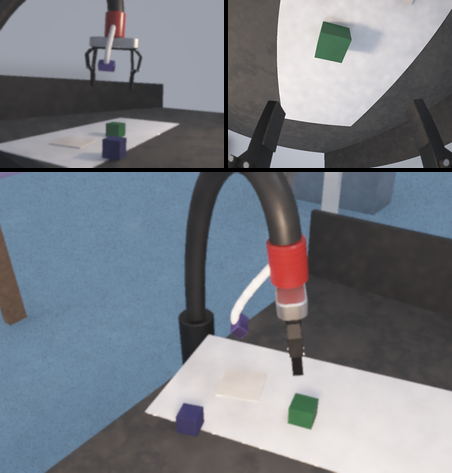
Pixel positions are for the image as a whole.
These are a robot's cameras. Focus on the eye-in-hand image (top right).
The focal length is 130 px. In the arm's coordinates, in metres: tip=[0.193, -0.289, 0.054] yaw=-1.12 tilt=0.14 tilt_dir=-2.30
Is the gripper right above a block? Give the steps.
Block: pixel (333, 42)
Going straight down, the gripper lands at: (339, 25)
Gap right in the picture ~ -0.010 m
Gap up in the picture ~ -0.010 m
Picture right, in the arm's axes = (cos(yaw), sin(yaw)) = (cos(-1.12), sin(-1.12)) = (0.436, -0.900)
Picture up, in the arm's axes = (-sin(yaw), cos(yaw)) = (0.900, 0.436)
Move = gap right * picture right + gap up * picture up = -0.010 * (0.436, -0.900) + (-0.010) * (0.900, 0.436) = (-0.013, 0.005) m
Target = tip + move = (0.193, -0.289) + (-0.013, 0.005) = (0.180, -0.284) m
Distance to move = sqrt((-0.013)**2 + 0.005**2) = 0.014 m
Lined up (within 0.02 m)? 0.014 < 0.02, so yes
